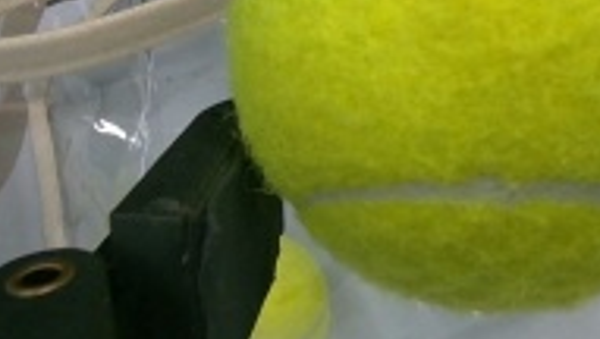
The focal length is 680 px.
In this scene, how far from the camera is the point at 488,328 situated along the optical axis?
0.32m

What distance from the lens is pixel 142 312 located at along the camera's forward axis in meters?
0.08

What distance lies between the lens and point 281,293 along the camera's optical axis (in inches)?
10.75

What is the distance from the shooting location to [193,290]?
7.4 centimetres

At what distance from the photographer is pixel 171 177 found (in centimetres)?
8.2

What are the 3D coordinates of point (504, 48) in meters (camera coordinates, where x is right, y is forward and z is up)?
(0.017, 0.054, 0.010)

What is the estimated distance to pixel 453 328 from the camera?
1.042 ft

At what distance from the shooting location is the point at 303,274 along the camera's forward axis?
11.02 inches

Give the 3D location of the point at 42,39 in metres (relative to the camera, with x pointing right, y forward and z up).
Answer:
(-0.051, 0.146, 0.027)

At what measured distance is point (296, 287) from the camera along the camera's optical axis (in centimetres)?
27.6

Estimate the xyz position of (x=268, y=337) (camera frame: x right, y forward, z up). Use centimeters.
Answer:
(-1.0, 27.2, -6.3)

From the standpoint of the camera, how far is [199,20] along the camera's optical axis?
15.7 centimetres
